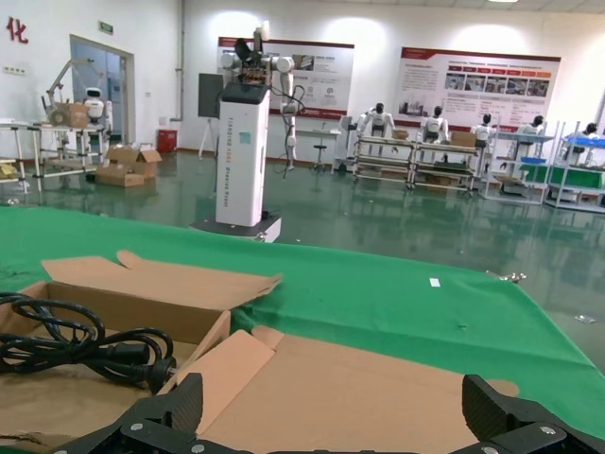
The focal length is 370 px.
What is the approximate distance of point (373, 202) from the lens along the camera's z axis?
4768mm

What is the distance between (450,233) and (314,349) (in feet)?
12.061

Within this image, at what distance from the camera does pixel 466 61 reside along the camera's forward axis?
19.151 feet

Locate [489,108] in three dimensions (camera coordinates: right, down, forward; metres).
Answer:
(2.997, -1.963, 5.966)

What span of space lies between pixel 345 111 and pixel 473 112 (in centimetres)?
208.3

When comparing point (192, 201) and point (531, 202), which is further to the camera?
point (531, 202)

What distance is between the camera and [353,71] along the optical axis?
6.197 meters

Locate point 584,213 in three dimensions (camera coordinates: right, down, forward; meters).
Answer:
(3.864, -0.220, 5.051)

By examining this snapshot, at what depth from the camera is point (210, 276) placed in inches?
25.40

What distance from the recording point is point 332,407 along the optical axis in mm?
352

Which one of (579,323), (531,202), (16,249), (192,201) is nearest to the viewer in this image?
(16,249)

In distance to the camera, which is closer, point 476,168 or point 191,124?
point 476,168

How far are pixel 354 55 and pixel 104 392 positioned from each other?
6.610 meters

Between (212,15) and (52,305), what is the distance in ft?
23.902

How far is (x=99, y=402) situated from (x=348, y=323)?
32.0 cm

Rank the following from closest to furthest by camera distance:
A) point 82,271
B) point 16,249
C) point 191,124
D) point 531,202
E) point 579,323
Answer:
point 82,271 < point 16,249 < point 579,323 < point 531,202 < point 191,124

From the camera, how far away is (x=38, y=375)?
15.25 inches

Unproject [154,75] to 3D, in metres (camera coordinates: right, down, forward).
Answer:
(-2.631, -2.702, 6.449)

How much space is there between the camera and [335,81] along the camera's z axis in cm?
628.0

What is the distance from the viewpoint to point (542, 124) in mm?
5640

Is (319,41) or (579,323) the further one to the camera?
(319,41)

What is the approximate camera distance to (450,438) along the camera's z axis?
0.324m

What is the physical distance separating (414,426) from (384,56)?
6.620m
